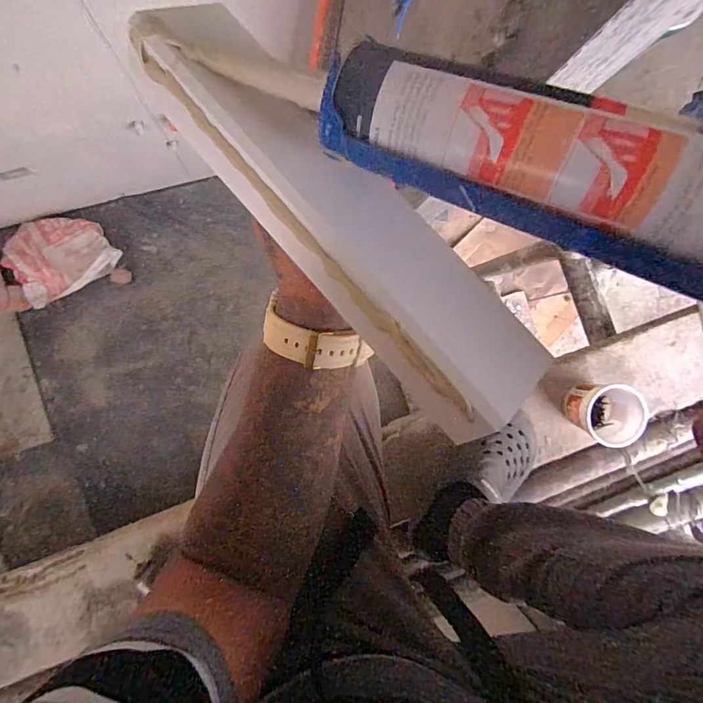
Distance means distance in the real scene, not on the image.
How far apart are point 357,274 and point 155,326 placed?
75.98 inches

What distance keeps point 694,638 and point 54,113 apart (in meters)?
1.986

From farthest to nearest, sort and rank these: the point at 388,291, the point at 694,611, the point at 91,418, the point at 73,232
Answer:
the point at 91,418
the point at 73,232
the point at 694,611
the point at 388,291

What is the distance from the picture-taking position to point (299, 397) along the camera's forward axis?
0.915 ft

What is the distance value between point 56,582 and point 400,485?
55.9 cm

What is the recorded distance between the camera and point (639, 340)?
0.767m

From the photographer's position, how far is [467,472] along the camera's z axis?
0.704m

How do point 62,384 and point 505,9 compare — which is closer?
point 505,9

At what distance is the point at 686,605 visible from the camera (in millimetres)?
365

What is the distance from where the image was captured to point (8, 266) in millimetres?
1717

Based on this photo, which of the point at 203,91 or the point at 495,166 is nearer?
the point at 495,166

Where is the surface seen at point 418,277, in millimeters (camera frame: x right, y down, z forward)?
(32, -37, 214)

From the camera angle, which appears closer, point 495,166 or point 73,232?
point 495,166

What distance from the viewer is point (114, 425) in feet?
6.424

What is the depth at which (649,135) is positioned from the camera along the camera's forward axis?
0.492 ft

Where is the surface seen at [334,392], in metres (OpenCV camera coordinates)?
(-0.012, 0.027, 0.291)

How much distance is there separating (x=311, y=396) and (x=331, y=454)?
0.056 m

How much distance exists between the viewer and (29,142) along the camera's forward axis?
4.798ft

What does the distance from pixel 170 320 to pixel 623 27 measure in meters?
1.858

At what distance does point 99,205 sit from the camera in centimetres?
182.1

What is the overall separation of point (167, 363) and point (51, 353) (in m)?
0.462

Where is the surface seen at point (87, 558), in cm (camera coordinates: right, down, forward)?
(-42.2, 32.8, 69.2)

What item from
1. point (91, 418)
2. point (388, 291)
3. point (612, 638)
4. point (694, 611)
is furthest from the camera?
point (91, 418)
